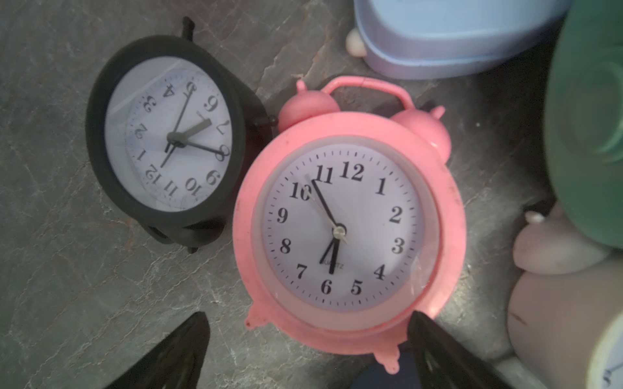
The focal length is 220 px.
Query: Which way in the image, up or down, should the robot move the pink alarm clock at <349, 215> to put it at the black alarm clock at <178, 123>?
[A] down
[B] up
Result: B
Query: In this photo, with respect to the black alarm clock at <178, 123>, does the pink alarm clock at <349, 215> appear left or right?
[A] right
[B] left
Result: A
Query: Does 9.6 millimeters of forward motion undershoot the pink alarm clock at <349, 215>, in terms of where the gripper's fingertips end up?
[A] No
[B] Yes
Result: B
